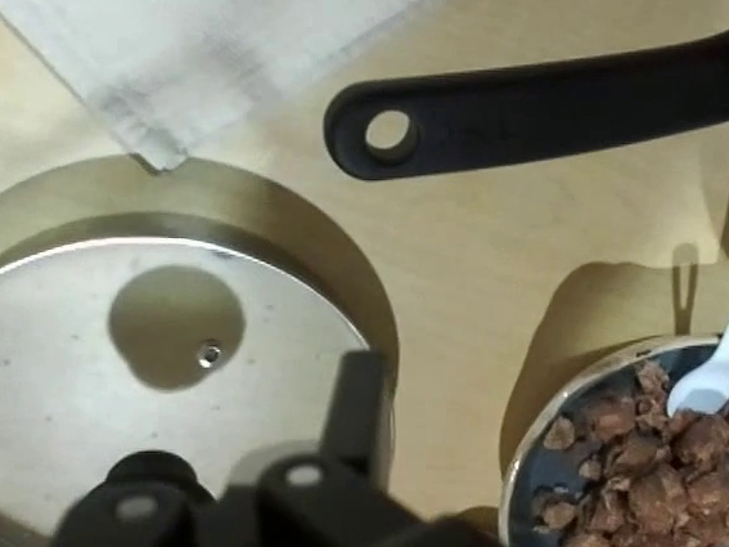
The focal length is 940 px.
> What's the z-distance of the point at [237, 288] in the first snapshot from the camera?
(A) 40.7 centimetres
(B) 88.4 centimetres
A
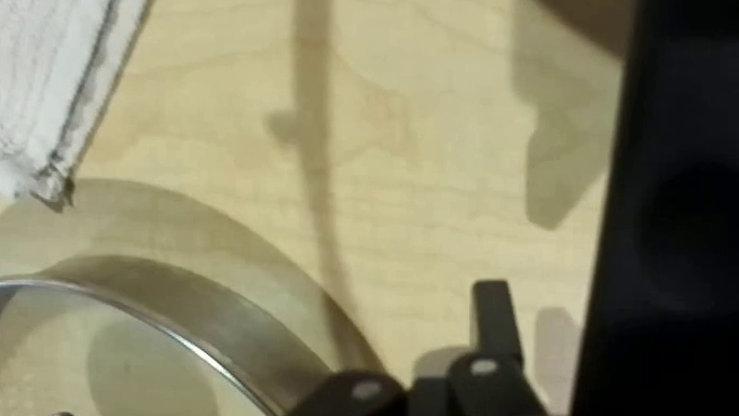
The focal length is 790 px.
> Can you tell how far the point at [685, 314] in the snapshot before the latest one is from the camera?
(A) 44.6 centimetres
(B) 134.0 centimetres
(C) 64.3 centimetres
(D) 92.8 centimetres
A
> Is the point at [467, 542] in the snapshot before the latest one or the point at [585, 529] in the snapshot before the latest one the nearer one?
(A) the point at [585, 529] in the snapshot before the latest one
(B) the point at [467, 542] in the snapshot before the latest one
B
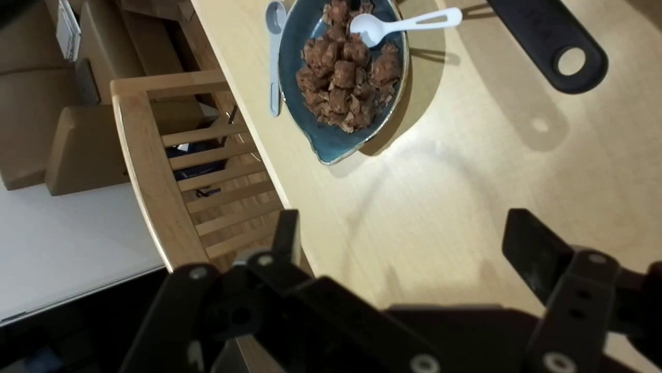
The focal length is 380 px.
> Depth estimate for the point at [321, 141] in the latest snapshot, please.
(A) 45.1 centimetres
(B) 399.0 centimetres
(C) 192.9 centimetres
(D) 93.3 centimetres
A
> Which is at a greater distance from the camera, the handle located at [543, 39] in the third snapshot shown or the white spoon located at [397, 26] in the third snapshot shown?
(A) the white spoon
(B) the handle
A
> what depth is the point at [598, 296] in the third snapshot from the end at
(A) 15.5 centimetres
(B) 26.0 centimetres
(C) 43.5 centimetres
C
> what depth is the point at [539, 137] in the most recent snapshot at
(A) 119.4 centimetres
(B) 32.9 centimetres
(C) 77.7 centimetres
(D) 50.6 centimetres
B
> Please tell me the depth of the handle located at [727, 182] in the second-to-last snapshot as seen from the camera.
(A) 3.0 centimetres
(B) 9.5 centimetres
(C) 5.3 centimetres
B
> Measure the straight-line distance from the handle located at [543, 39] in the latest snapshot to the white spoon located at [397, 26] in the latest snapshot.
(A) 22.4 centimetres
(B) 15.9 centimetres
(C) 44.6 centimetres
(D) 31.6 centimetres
B
